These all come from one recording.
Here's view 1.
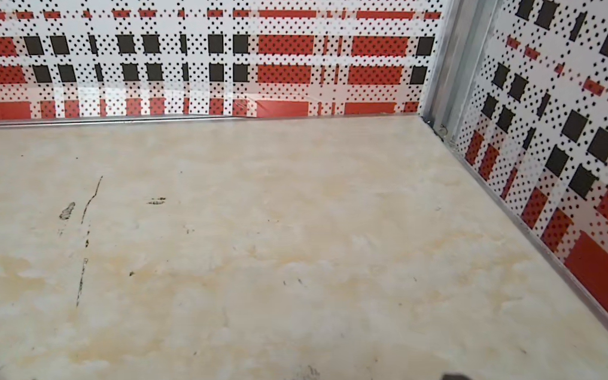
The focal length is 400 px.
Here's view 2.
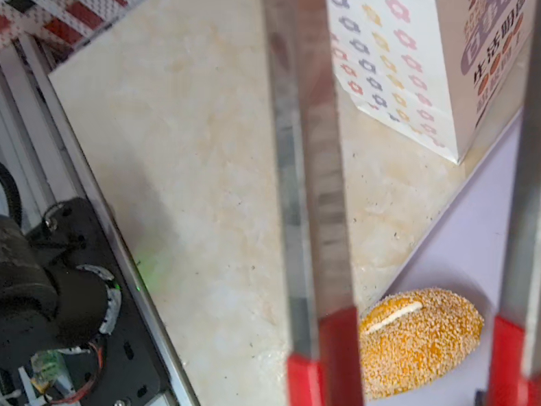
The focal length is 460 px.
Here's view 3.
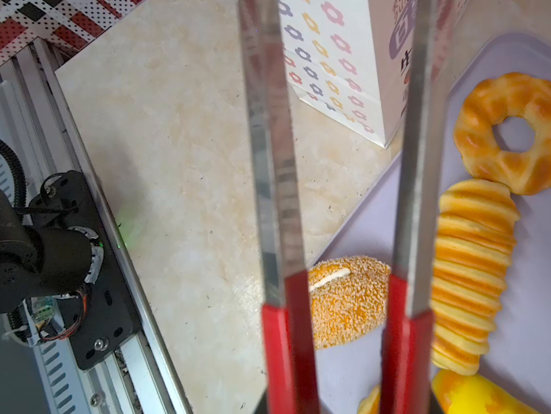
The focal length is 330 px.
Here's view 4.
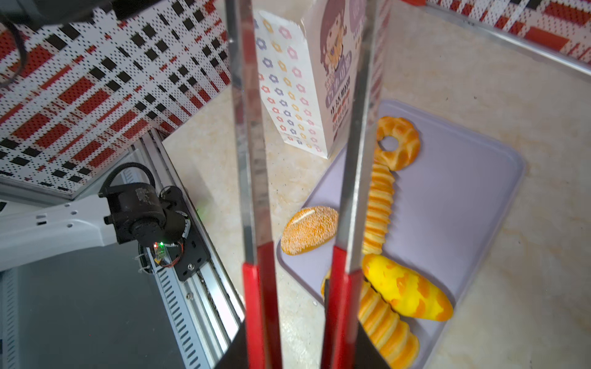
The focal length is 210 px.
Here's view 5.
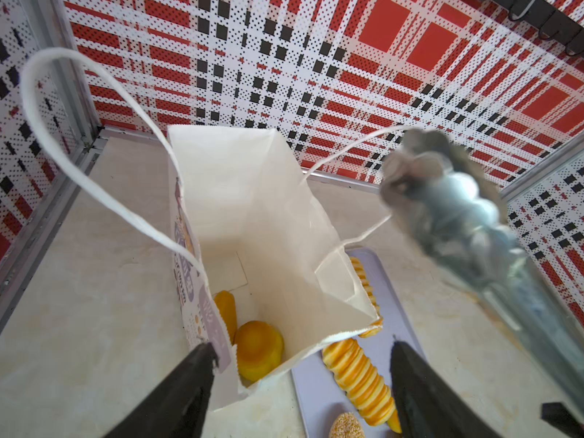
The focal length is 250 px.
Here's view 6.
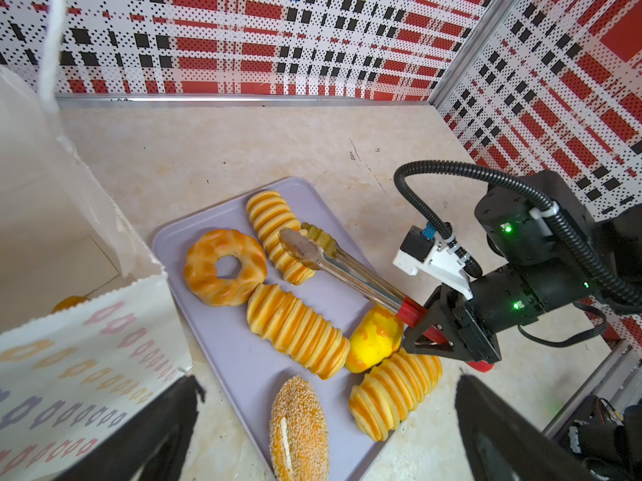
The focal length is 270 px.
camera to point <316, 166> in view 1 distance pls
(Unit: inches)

I'd say 16.1 in.

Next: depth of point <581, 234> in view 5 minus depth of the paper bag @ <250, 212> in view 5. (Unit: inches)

10.3 in farther.

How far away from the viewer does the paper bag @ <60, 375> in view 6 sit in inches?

Maybe 4.8 in.

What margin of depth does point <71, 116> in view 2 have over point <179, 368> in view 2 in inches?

Point <71, 116> in view 2 is 4.7 in farther back.

